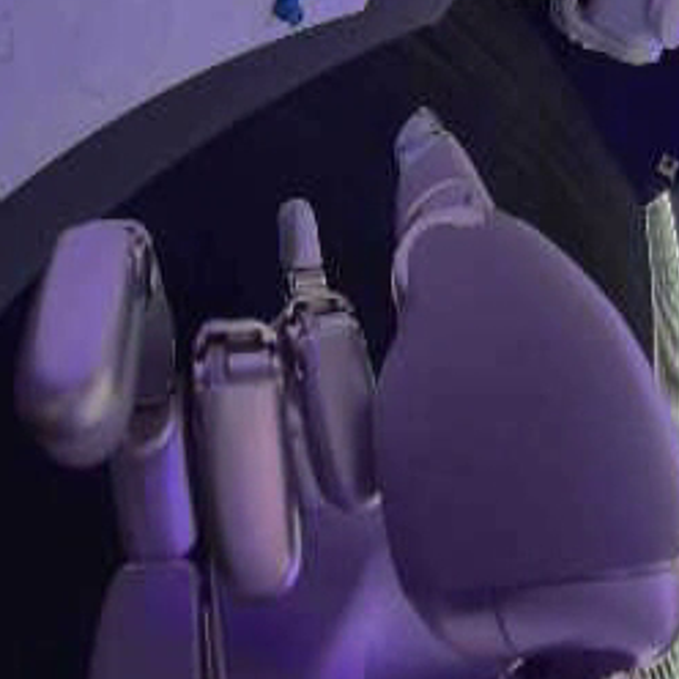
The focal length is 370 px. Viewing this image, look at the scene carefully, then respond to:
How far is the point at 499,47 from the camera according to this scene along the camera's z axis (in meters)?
1.467

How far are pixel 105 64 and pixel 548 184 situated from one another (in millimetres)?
1650

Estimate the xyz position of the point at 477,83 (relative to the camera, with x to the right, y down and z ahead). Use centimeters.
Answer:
(54.6, -83.1, 126.6)

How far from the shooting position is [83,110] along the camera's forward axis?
174mm

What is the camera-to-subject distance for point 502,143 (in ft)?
4.111

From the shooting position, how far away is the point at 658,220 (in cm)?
186.8

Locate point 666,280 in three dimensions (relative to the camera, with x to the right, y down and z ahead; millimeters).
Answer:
(1927, -230, 1611)

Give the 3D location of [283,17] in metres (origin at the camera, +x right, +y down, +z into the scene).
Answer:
(-0.052, -0.201, 0.246)

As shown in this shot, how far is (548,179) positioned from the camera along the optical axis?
4.551 ft

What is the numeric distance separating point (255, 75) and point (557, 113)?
6.509ft

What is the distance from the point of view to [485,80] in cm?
130.6

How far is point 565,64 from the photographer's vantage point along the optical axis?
6.138 feet

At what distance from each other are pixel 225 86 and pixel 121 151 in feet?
0.357

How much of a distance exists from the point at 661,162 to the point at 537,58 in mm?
1182

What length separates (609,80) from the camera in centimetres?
176.7

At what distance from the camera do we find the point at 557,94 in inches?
67.04

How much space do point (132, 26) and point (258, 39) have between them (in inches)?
5.32

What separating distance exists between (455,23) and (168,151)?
1.547m
